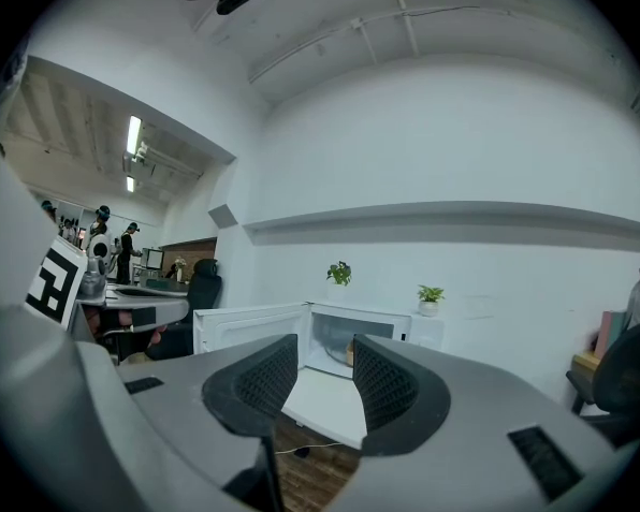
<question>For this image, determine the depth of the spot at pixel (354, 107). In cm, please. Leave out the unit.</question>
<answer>96</answer>
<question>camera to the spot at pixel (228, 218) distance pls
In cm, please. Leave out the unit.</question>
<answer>137</answer>
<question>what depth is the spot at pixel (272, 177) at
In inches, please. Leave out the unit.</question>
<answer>50</answer>
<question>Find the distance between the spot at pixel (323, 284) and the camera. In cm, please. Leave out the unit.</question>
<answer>104</answer>
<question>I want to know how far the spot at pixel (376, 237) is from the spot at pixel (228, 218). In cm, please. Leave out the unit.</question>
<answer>129</answer>
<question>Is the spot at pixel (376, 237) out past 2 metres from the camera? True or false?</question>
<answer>false</answer>
